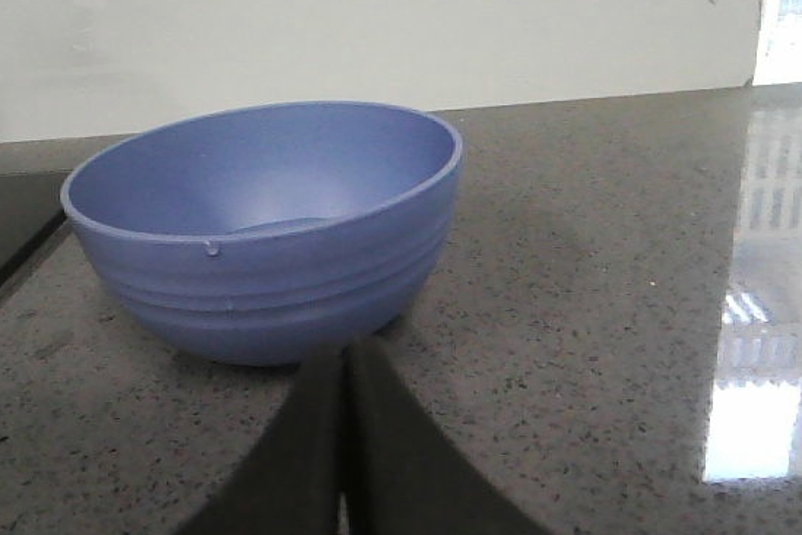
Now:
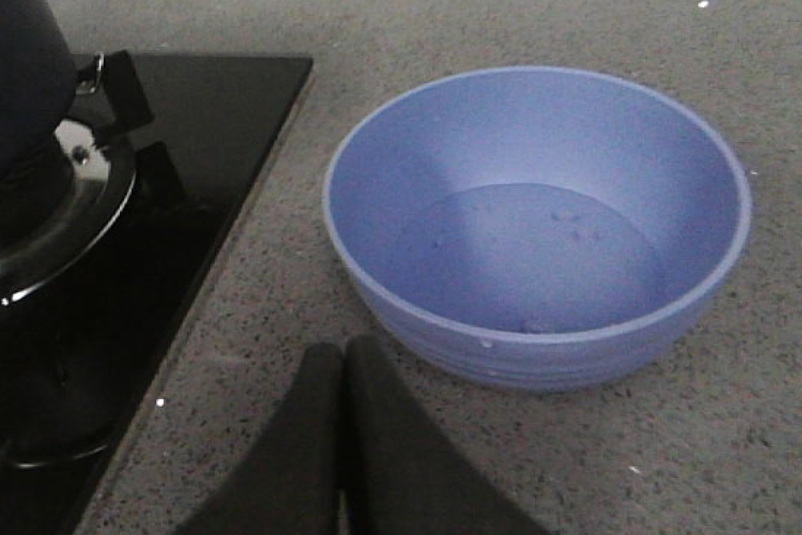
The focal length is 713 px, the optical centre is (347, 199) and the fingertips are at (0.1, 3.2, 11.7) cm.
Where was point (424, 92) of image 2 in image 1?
[182, 126]
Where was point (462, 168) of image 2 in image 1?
[235, 208]
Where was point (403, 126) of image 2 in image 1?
[163, 158]
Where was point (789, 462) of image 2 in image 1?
[546, 396]
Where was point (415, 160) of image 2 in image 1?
[181, 193]
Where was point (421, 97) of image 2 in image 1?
[180, 130]
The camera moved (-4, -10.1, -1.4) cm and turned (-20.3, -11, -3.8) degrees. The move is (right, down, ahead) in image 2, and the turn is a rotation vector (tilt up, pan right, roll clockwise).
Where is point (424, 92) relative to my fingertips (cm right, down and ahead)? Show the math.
Match in image 1: (182, 126)
Lens distortion: small
With the camera's turn undone = (182, 126) rotated by (20.3, 11, 3.8) degrees = (328, -153)
Disparity in y = -153 - 92 = -245 px
Pixels from centre = -153 - 199 = -352 px
Depth = (focal length × move down - pixels from centre × move ahead) / disparity = (713 × (-10.1) - (-352) × (-1.4)) / (-245) = (-7201.3 - 492.8) / (-245) = -7694.1 / (-245) = 31.4 cm
Right of the camera = (x - centre x) × depth / focal length = (424 - 347) × 31.4 / 713 = 3.4 cm
Down from the camera = (y - centre y) × depth / focal length = (92 - 199) × 31.4 / 713 = -4.7 cm
From the fingertips = (right, down, depth) - fingertips = (3.4, -4.7, 31.4) - (0.1, 3.2, 11.7) = (3.3, -7.9, 19.7) cm
Would closing now pinch that exact spot? no
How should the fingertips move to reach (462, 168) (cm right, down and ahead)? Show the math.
Match in image 1: (235, 208)
Lens distortion: small
With the camera's turn undone = (235, 208) rotated by (20.3, 11, 3.8) degrees = (380, -57)
Disparity in y = -57 - 168 = -225 px
Pixels from centre = -57 - 199 = -256 px
Depth = (focal length × move down - pixels from centre × move ahead) / disparity = (713 × (-10.1) - (-256) × (-1.4)) / (-225) = (-7201.3 - 358.4) / (-225) = -7559.7 / (-225) = 33.6 cm
Right of the camera = (x - centre x) × depth / focal length = (462 - 347) × 33.6 / 713 = 5.4 cm
Down from the camera = (y - centre y) × depth / focal length = (168 - 199) × 33.6 / 713 = -1.5 cm
From the fingertips = (right, down, depth) - fingertips = (5.4, -1.5, 33.6) - (0.1, 3.2, 11.7) = (5.3, -4.7, 21.9) cm
Would closing now pinch that exact spot? no
